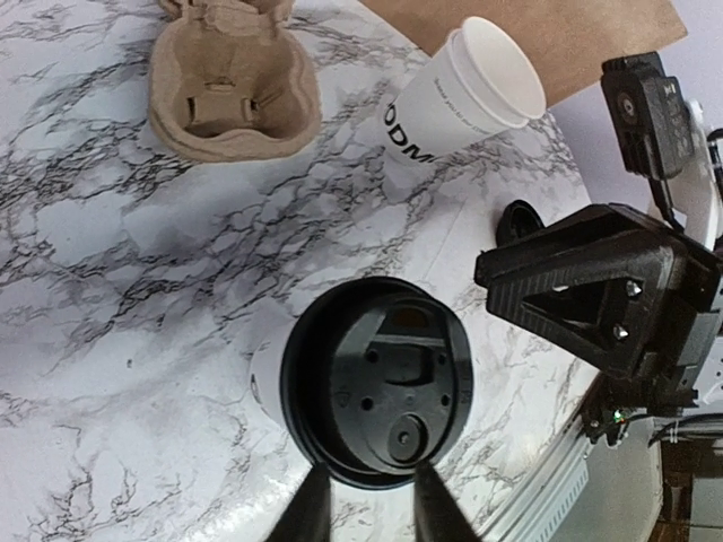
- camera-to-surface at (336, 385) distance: 4.8 inches
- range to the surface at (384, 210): 12.1 inches
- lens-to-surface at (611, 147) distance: 21.0 inches
